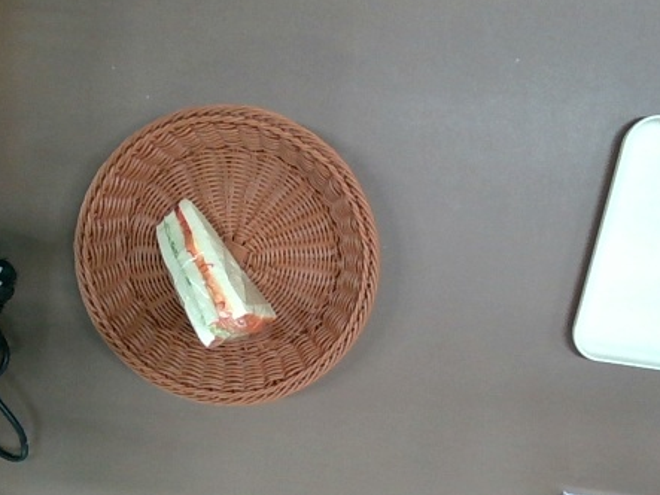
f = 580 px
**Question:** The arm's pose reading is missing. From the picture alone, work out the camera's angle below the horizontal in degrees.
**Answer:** 82

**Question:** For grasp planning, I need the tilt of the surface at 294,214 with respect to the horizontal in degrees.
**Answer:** 1

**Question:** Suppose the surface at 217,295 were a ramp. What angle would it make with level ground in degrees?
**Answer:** 40

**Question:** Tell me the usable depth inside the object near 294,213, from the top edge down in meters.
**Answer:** 0.042

